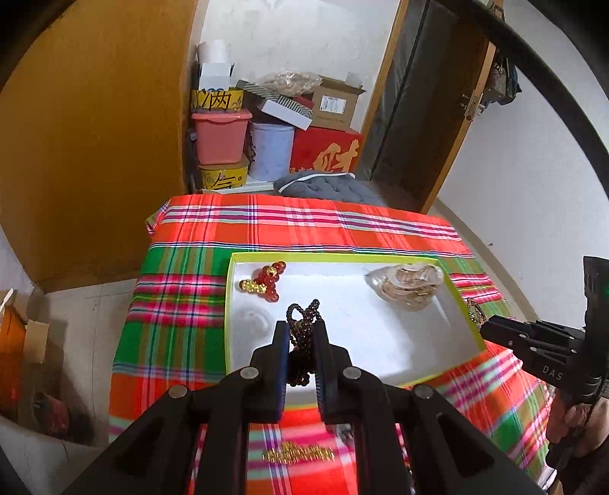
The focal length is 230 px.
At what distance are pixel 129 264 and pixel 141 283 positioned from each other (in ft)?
2.12

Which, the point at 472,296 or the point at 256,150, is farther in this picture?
the point at 256,150

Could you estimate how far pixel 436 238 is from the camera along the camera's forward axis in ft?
1.32

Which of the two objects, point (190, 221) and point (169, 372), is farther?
point (190, 221)

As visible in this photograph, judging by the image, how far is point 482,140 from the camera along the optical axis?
1206 millimetres

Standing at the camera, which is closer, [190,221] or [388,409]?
[388,409]

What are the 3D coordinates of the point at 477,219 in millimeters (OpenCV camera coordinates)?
(1395, -366, 1456)

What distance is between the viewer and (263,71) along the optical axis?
0.77m

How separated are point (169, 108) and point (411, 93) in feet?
5.72

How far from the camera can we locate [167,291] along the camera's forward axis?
0.703 feet

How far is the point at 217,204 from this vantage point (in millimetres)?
332

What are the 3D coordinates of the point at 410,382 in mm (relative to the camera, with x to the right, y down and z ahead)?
(105, 113, 188)

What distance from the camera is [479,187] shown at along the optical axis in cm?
137.5

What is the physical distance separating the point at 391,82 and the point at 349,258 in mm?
1705

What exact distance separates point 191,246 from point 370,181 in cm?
188.8

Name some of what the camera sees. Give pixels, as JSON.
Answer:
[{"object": "dark bead bracelet", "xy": [302, 318]}, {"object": "gold chain", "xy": [298, 453]}]

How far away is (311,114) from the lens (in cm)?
83.3

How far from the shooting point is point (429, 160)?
5.278 feet
